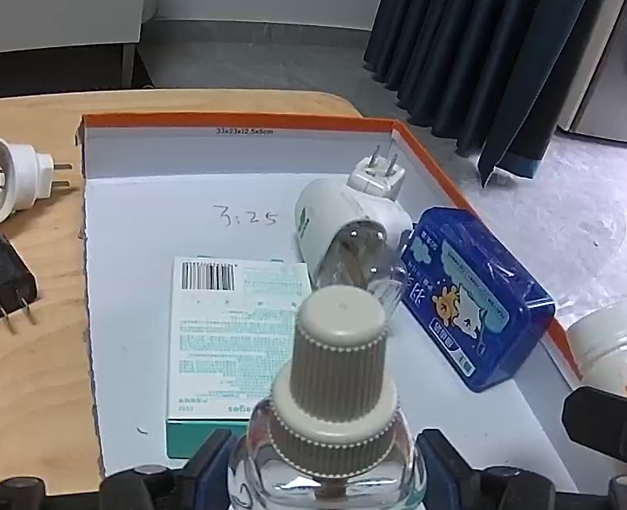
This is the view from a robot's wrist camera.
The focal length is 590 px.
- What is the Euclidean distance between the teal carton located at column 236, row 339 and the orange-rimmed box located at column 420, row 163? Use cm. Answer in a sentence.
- From the teal carton located at column 236, row 339 to the orange-rimmed box located at column 420, row 163 it is 21.2 cm.
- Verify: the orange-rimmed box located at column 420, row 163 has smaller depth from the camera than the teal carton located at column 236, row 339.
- No
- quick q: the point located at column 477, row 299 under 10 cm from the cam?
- No
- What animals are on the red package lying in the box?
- The package with the cartoon animals is blue, not red.
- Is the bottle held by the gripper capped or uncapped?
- The bottle is capped.
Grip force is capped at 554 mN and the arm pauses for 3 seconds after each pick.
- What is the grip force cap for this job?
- 554 mN
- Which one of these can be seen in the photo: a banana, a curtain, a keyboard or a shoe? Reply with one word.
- Curtain
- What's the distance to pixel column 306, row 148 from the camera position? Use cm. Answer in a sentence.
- The image puts pixel column 306, row 148 at a depth of 42.4 cm.
